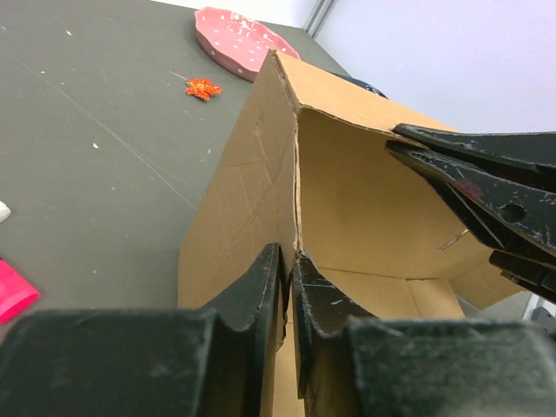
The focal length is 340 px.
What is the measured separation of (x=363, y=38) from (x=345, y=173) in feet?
2.172

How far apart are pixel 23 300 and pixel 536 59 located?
75.3cm

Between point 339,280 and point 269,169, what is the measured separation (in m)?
0.216

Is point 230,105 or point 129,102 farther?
point 230,105

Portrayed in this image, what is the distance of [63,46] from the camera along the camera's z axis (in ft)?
1.227

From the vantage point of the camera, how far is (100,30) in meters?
0.423

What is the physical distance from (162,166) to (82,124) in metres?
0.082

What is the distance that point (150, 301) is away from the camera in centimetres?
24.5

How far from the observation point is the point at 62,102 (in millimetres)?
323

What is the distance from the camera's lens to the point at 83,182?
280 mm

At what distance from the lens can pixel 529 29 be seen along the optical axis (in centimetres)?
56.3

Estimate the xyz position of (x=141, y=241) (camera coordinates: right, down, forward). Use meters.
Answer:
(-0.113, 0.026, 0.270)

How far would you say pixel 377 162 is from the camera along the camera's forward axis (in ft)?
0.748

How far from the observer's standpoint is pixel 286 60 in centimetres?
17.0

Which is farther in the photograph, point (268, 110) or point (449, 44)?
point (449, 44)

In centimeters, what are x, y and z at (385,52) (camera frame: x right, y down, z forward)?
(22.6, -34.4, 74.1)

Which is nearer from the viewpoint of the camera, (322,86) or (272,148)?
(272,148)

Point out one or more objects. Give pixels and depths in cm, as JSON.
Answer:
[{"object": "raised wall", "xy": [261, 174], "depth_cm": 15.6}]
